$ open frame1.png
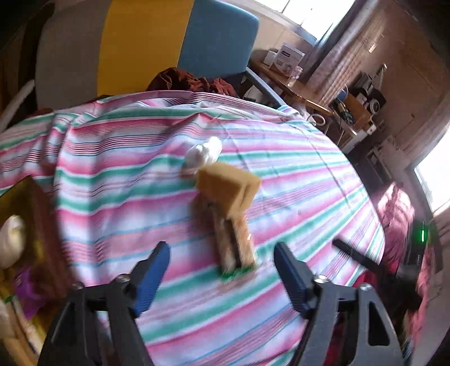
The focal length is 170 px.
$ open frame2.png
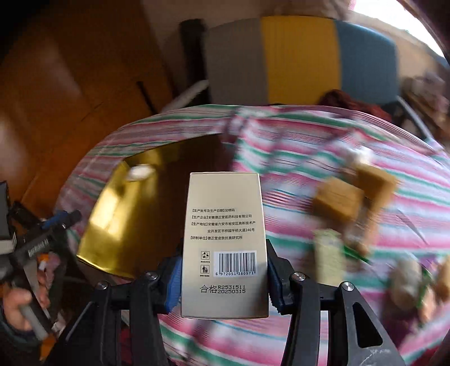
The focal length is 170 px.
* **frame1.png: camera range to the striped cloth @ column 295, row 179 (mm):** 379
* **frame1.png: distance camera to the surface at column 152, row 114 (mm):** 285
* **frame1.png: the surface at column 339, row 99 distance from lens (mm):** 1316
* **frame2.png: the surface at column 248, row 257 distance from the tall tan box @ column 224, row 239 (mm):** 18
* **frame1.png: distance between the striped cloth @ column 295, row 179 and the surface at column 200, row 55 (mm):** 728
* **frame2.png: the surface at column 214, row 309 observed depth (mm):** 77
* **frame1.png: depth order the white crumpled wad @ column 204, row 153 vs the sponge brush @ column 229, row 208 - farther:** white crumpled wad
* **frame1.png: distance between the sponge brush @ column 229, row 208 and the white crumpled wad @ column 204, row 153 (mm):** 101
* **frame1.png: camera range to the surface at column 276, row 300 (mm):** 216
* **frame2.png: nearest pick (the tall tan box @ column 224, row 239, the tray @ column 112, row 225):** tall tan box
